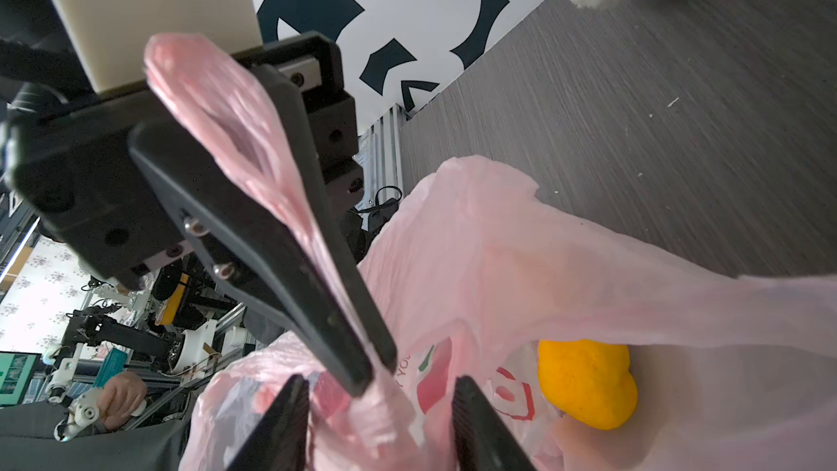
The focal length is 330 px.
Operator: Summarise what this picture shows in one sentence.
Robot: A black robot gripper pinches part of a thin pink plastic bag, with a yellow object by the bag and other robotic equipment in the background.
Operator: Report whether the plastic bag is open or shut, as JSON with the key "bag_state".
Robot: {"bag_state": "open"}
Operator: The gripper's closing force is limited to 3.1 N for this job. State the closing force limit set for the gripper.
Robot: 3.1 N
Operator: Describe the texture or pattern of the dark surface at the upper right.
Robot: dark grey wood grain
Operator: From the tips of the fingers, how far is it to the point seen at column 584, row 382 in centimeters?
Robot: 18.2 centimetres
